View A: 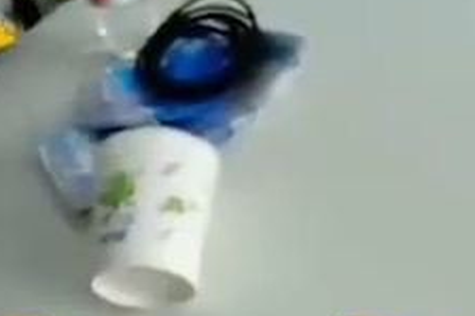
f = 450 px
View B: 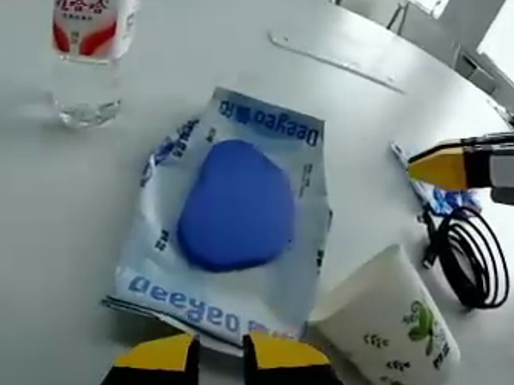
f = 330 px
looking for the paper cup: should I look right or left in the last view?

right

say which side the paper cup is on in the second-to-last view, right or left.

left

